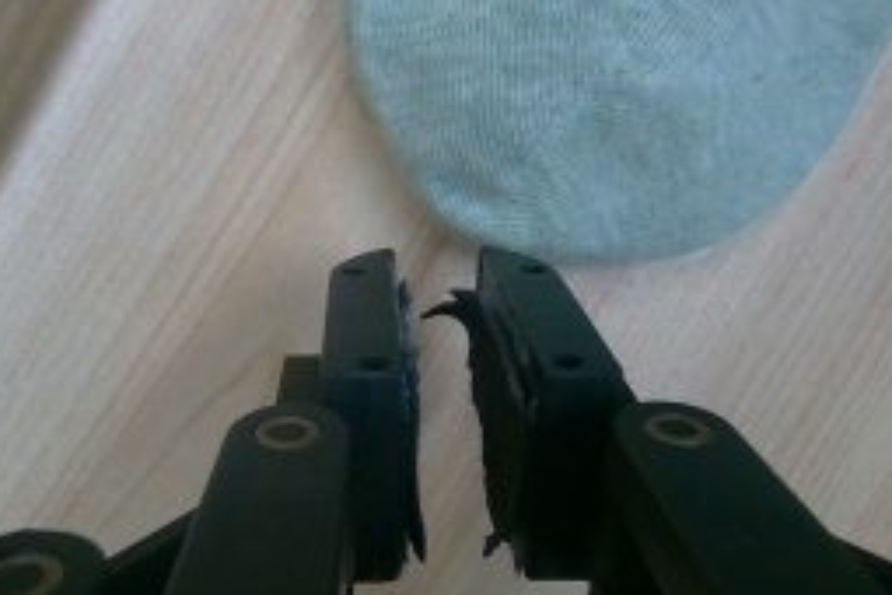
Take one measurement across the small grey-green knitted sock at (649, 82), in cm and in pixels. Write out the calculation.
Real size ≈ 8.1 cm
Edge pixels: (362, 82), (865, 82)
Size in pixels = 865 - 362 = 503 px
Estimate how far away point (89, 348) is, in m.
0.115
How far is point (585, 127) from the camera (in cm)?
11.2
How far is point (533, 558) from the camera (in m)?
0.084
